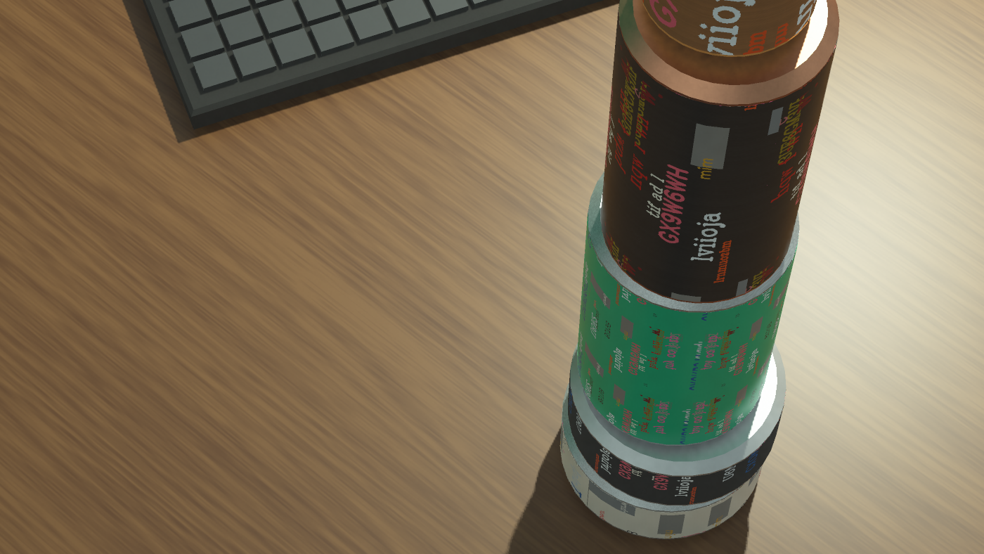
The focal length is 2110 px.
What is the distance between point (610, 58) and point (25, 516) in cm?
34.3

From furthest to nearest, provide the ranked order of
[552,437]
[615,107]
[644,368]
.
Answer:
1. [552,437]
2. [644,368]
3. [615,107]

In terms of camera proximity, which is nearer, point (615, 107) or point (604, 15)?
point (615, 107)

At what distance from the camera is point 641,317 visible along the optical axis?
73.3 centimetres

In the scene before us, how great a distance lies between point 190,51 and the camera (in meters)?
0.97

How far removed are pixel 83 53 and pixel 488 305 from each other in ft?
0.77

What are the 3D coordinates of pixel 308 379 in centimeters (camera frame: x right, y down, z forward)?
(-7.9, 4.4, 90.5)

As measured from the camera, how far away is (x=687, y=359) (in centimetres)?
74.8

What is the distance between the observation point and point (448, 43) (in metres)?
0.99

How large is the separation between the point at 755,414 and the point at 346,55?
28.0 centimetres

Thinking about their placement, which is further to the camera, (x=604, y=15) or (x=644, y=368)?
(x=604, y=15)

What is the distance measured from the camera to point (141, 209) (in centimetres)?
95.0

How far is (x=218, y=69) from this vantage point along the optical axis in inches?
38.17

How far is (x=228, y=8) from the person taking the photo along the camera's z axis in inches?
38.90

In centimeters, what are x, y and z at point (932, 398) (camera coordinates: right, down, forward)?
(18.8, 5.2, 90.1)

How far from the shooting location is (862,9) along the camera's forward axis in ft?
3.31

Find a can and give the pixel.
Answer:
(709, 155)

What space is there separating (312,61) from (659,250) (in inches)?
12.98
